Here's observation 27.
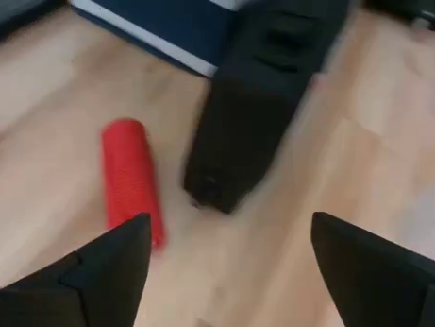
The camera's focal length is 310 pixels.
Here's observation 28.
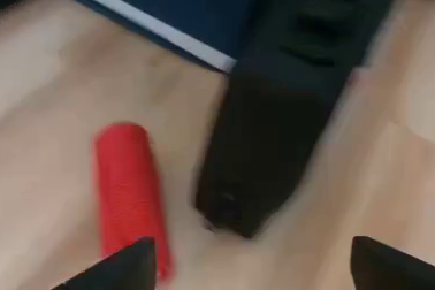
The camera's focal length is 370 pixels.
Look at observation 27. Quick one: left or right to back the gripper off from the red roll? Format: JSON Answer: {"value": "right"}
